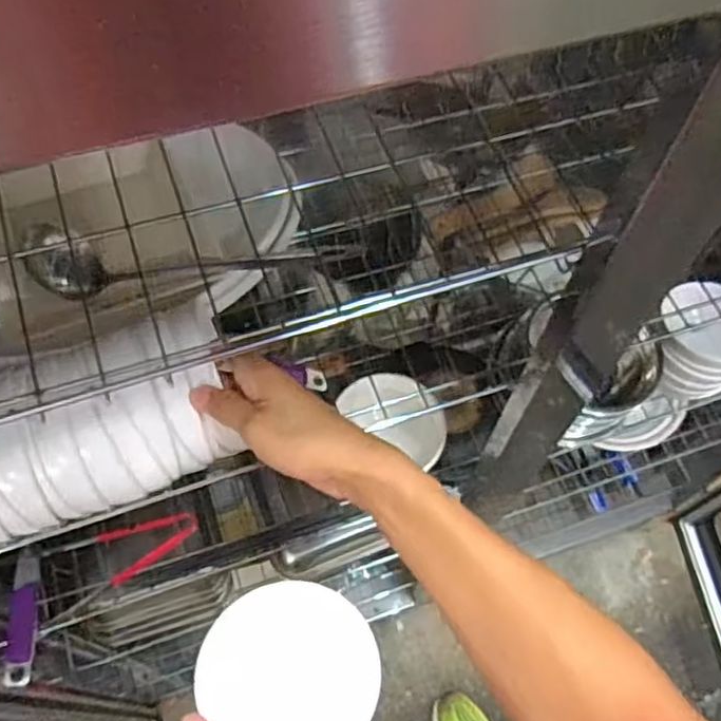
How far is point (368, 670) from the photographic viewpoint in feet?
1.50

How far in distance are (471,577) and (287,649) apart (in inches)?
5.41

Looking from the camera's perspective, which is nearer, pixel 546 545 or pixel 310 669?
pixel 310 669

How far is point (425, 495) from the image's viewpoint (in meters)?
0.42

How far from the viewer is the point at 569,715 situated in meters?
0.38

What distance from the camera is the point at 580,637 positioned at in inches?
15.22

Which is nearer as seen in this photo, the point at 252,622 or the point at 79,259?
the point at 252,622

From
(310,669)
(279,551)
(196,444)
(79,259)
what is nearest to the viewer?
(310,669)

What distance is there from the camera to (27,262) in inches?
21.81

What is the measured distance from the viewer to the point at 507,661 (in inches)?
15.36

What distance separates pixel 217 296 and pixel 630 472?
3.296 feet

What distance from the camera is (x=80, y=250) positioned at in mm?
591

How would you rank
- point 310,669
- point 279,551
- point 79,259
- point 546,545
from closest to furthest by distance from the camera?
point 310,669 → point 79,259 → point 279,551 → point 546,545

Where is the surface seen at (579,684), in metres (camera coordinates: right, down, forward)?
(0.123, 0.183, 0.379)

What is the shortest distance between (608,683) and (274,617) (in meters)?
0.21

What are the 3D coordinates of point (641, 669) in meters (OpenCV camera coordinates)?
(0.158, 0.176, 0.380)

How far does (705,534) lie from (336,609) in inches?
42.93

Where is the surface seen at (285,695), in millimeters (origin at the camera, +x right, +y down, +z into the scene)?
(-49, 219, 440)

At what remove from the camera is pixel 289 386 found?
1.475 feet

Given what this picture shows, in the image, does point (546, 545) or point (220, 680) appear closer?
point (220, 680)

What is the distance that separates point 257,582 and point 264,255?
0.56 metres

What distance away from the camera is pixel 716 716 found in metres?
1.33

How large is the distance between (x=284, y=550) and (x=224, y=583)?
0.321 feet
